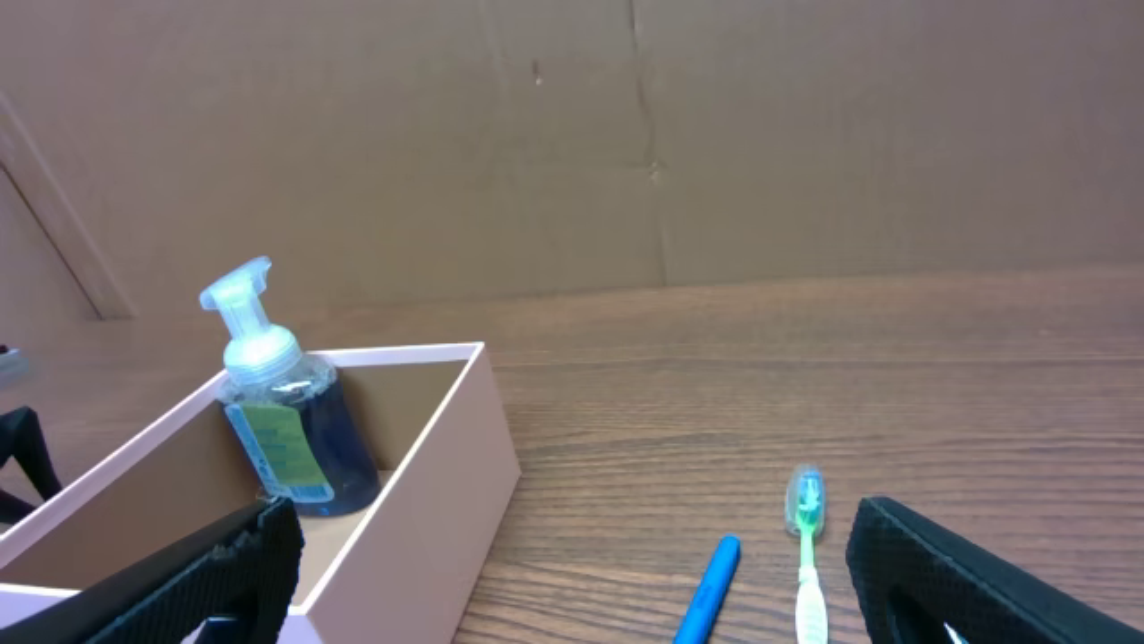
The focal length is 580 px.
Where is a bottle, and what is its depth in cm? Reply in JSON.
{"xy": [279, 394], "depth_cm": 35.2}
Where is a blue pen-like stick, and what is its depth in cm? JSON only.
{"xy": [705, 607], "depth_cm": 26.9}
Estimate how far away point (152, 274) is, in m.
0.820
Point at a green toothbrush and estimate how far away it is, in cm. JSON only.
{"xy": [805, 491], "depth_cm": 31.2}
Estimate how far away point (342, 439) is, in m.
0.375
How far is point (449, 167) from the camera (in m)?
0.630
